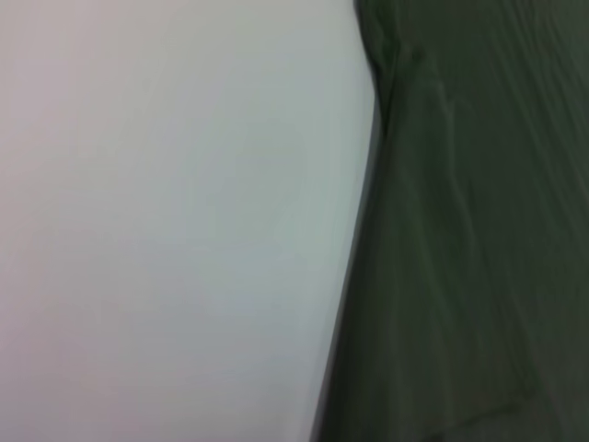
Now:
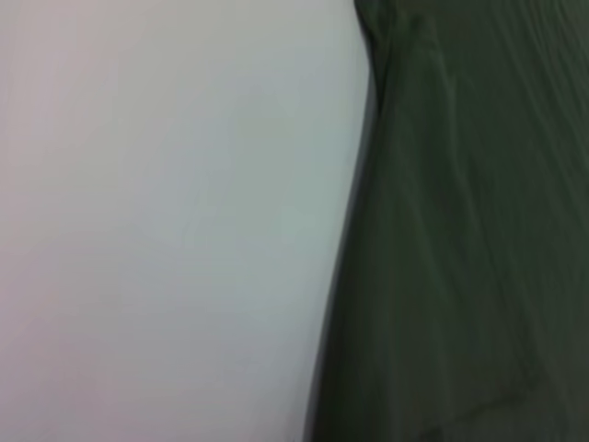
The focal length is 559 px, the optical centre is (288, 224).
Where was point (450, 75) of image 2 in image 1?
[449, 101]
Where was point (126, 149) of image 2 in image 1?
[161, 176]
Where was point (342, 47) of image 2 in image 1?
[350, 78]
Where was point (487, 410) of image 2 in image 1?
[485, 418]
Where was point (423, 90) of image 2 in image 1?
[425, 117]
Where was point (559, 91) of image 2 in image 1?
[553, 114]
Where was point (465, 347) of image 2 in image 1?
[464, 358]
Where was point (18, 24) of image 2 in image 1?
[69, 66]
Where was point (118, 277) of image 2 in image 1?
[154, 291]
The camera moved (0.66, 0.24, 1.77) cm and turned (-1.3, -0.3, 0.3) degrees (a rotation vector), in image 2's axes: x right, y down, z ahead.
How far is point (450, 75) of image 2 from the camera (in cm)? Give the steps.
Match in image 1: (449, 101)
Lens distortion: small
Corrected for the turn = (449, 101) rotated by (1.3, 0.3, -0.3) degrees = (452, 87)
Disparity in y = 87 - 75 = 12 px
Pixels from centre = 87 - 224 = -137 px
Depth = (focal length * move down - pixels from centre * move ahead) / disparity = (559 * 0.24 - (-137) * 1.77) / 12 = (134.16 - (-242.49)) / 12 = 376.65 / 12 = 31.4 cm
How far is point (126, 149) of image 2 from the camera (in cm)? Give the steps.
Match in image 1: (161, 176)
Lens distortion: small
Corrected for the turn = (161, 176) rotated by (1.3, 0.3, -0.3) degrees = (164, 164)
Disparity in x = 164 - 126 = 38 px
Pixels from centre = 164 - 288 = -124 px
Depth = (focal length * move right - pixels from centre * move ahead) / disparity = (559 * 0.66 - (-124) * 1.77) / 38 = (368.94 - (-219.48)) / 38 = 588.42 / 38 = 15.5 cm
